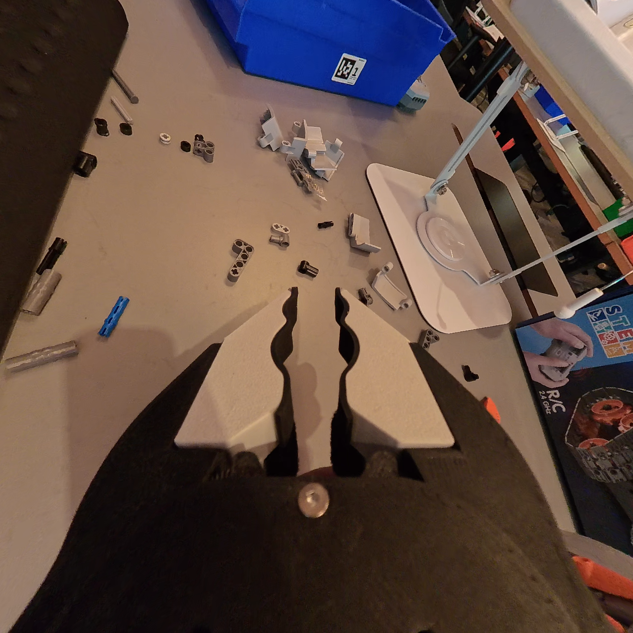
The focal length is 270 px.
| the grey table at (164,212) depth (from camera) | 0.187 metres |
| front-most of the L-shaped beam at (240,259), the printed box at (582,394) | the L-shaped beam |
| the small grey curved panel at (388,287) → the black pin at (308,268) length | 0.088 metres |
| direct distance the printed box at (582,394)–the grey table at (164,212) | 0.400 metres |
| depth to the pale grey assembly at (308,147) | 0.259 metres |
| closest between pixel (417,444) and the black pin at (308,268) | pixel (417,444) |
